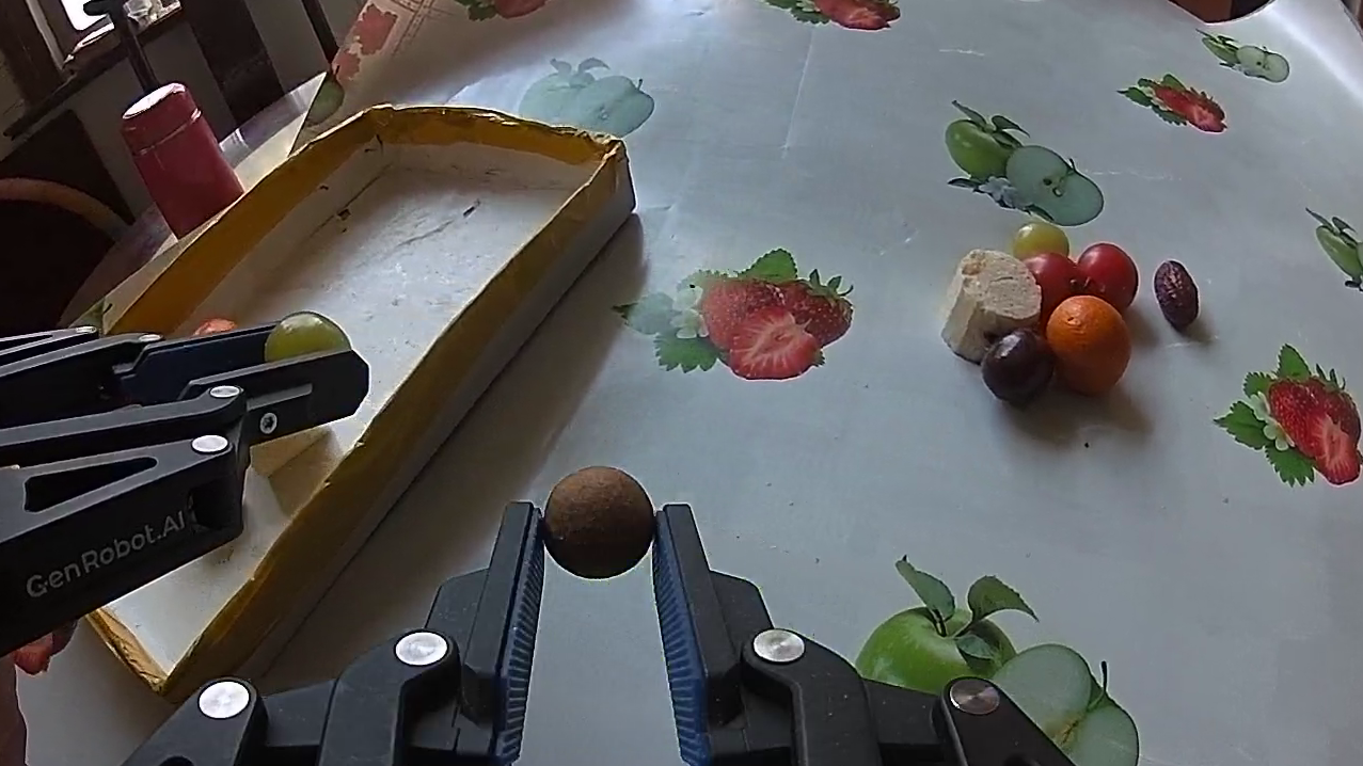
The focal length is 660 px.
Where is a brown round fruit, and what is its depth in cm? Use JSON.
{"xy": [596, 513], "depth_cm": 11.2}
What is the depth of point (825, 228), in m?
0.280
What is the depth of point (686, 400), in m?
0.234
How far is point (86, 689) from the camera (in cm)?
18.8
